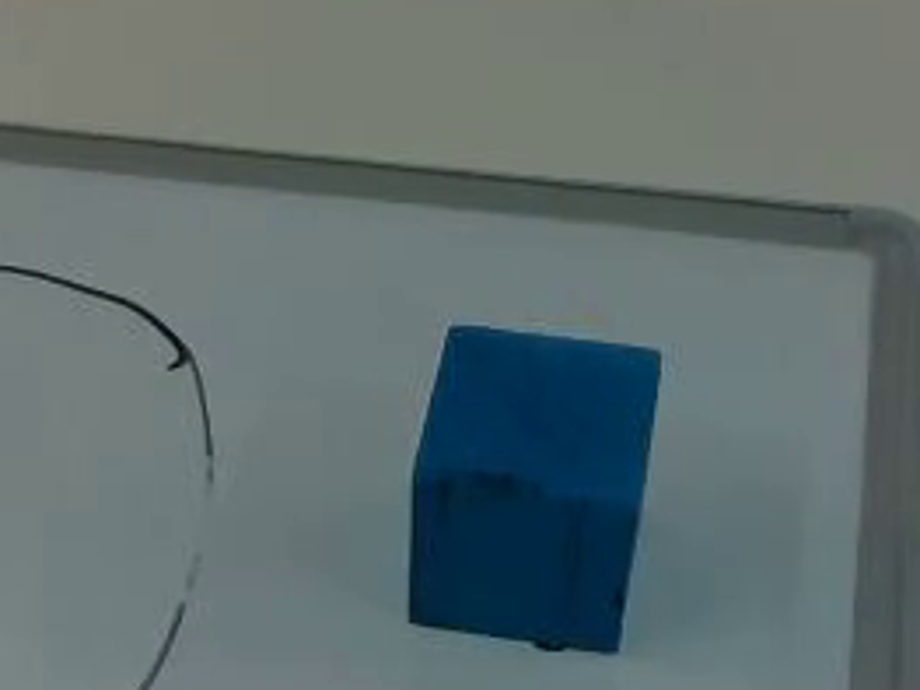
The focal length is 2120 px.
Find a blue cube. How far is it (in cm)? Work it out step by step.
Pixel: (533, 485)
Opposite edges: (505, 639), (552, 335)
Apparent span = √((552 − 505)² + (639 − 335)²) = 308 px
Real span ≈ 7.0 cm
Depth = focal length × real span / apparent span = 2120 × 7.0 / 308 = 48.2 cm
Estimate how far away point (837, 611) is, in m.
0.502
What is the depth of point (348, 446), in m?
0.537
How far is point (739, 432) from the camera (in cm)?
54.1
